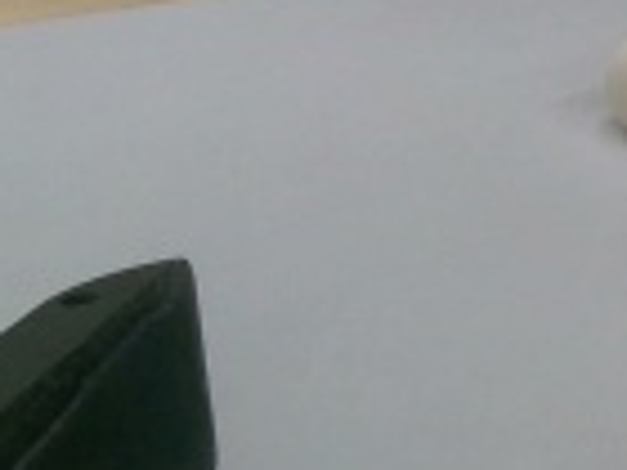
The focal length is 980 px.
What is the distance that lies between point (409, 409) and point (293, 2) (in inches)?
10.61

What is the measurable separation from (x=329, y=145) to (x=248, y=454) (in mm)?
145

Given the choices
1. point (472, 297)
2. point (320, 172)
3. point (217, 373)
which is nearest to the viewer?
point (217, 373)

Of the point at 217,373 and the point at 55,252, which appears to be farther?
the point at 55,252

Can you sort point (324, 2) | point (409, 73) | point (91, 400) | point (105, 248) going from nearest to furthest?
point (91, 400)
point (105, 248)
point (409, 73)
point (324, 2)

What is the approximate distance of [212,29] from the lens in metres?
0.43

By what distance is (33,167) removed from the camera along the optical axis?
330 millimetres

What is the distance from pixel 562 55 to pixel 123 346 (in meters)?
0.38

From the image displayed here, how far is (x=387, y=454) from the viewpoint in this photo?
0.22 m

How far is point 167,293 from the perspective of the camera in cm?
8.6

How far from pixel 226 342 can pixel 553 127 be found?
0.549ft

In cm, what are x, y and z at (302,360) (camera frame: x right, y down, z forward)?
(-0.2, 3.1, 25.2)

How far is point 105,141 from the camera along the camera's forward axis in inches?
13.61

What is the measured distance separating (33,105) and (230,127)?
6.5cm

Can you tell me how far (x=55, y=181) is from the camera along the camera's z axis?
32.4 cm

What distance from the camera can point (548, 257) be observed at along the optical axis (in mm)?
290

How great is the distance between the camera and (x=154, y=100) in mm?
371

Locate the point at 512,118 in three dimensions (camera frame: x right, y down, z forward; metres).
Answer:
(0.075, -0.045, 0.367)

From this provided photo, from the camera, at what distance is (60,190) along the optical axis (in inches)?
12.54

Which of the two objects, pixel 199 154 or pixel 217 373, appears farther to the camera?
pixel 199 154

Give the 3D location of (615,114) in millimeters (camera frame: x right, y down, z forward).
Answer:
(113, -46, 354)

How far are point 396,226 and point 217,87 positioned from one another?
11.1 cm

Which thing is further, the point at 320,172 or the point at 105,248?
the point at 320,172
